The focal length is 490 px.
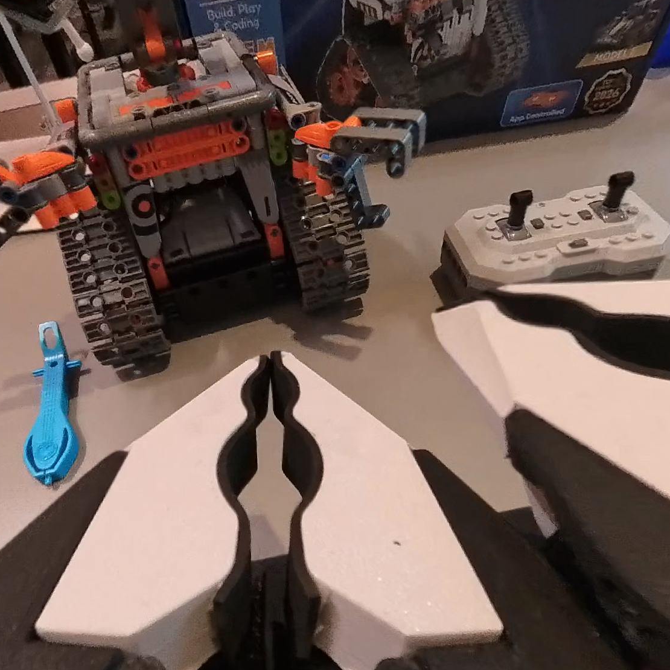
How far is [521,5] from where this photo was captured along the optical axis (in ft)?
1.205

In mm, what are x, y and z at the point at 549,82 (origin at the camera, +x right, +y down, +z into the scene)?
(147, -171, 408)

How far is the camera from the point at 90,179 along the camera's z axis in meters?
0.214

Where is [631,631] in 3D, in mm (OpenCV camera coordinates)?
(37, 39, 62)

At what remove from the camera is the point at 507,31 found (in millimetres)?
378

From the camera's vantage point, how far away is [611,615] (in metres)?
0.066

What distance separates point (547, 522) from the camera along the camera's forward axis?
11.5cm

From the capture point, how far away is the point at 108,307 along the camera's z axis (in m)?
0.241

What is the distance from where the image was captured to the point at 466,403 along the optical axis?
9.58 inches

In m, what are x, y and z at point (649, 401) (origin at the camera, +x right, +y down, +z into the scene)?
(0.048, 0.012, 0.083)

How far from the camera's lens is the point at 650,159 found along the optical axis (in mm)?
387

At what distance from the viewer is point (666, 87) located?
460 millimetres
